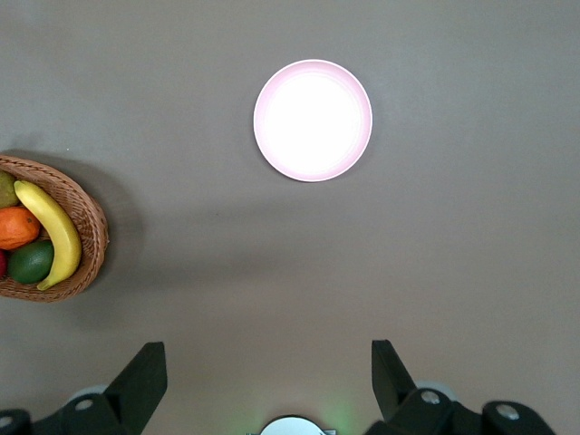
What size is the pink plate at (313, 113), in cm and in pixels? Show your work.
Real size ~ 19.7 cm
Opposite edges: (313, 60), (313, 181)
Apparent size = 181 - 60 = 121 px
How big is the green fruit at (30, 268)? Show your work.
Real size ~ 6.9 cm
Opposite edges: (30, 243), (30, 283)
Apparent size = 283 - 243 = 40 px
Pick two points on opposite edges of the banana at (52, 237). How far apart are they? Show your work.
Real size ~ 16.2 cm
Opposite edges: (41, 189), (62, 280)
Apparent size = sqrt((62 - 41)**2 + (280 - 189)**2) = 93 px
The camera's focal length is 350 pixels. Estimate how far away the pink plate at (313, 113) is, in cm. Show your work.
Depth = focal length * real size / apparent size = 350 * 19.7 / 121 = 57.0 cm
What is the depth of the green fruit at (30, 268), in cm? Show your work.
Depth = focal length * real size / apparent size = 350 * 6.9 / 40 = 60.4 cm
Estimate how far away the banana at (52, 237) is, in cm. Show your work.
Depth = focal length * real size / apparent size = 350 * 16.2 / 93 = 61.0 cm
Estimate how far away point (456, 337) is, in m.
0.67
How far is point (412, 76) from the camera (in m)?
0.58
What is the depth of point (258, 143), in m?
0.59
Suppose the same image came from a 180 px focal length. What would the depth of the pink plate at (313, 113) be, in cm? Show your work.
Depth = focal length * real size / apparent size = 180 * 19.7 / 121 = 29.3 cm
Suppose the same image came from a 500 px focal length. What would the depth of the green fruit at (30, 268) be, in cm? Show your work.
Depth = focal length * real size / apparent size = 500 * 6.9 / 40 = 86.2 cm
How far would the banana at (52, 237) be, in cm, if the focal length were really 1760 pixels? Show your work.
Depth = focal length * real size / apparent size = 1760 * 16.2 / 93 = 306.6 cm
